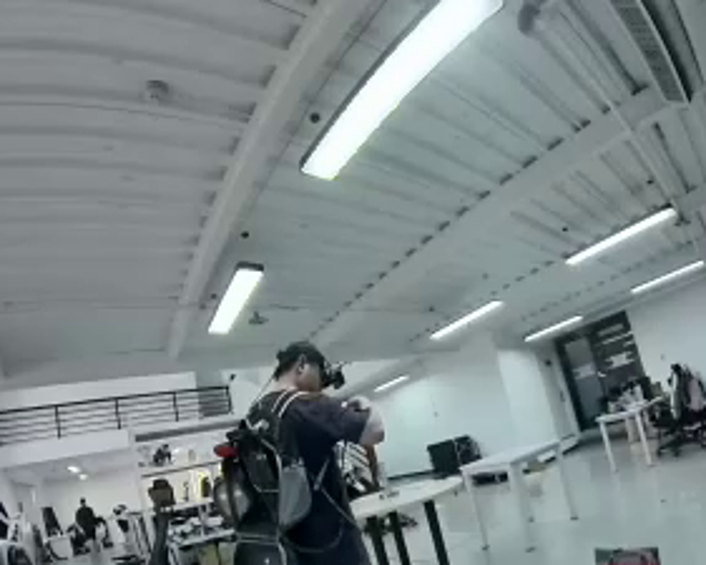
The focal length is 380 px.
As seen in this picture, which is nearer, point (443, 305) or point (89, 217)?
point (89, 217)

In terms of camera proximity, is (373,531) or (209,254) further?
(209,254)

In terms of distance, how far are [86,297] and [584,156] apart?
160.63 inches

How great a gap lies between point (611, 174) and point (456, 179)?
1.508 meters

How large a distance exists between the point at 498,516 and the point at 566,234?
10.826ft

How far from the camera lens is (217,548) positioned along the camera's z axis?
131.71 inches

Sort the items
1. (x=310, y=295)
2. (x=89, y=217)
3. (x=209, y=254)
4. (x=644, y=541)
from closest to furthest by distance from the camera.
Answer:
(x=644, y=541) → (x=89, y=217) → (x=209, y=254) → (x=310, y=295)

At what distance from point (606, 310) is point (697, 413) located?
73.04 inches

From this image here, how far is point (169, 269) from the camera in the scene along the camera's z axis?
318.8 cm

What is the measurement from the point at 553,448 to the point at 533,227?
2.238 m

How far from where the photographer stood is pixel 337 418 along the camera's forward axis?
4.011 feet

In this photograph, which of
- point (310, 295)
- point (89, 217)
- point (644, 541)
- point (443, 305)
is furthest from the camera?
point (443, 305)

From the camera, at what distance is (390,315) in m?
4.620

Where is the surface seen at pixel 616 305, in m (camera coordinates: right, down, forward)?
(3.544, 0.121, 4.467)

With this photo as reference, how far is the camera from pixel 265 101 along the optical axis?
76.64 inches

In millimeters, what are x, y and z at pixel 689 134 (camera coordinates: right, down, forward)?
(2693, -1476, 2531)

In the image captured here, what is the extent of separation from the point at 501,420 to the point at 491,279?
1.832m

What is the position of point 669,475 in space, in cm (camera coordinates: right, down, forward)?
(321.6, 178.5, 267.0)

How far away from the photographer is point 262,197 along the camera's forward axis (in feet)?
8.935

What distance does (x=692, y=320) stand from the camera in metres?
3.935

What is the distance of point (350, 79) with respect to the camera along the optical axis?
2.035 meters

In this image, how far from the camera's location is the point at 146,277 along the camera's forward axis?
10.466ft

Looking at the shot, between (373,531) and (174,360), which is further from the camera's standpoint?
(174,360)
